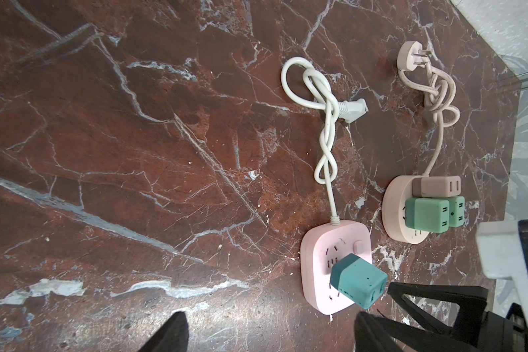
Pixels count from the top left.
Turn this photo upside down. Is the gripper then to the right or left of the plug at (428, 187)?
Answer:
Right
In a selfie-style mirrored version of this photo, is the beige round socket on the left side?
Answer:
Yes
Of the left or right border of the picture, which does the beige round socket sit nearer to?
Answer:
Right
After giving the photo a quarter turn to the right, is the gripper below or above the plug?
Answer:
Above
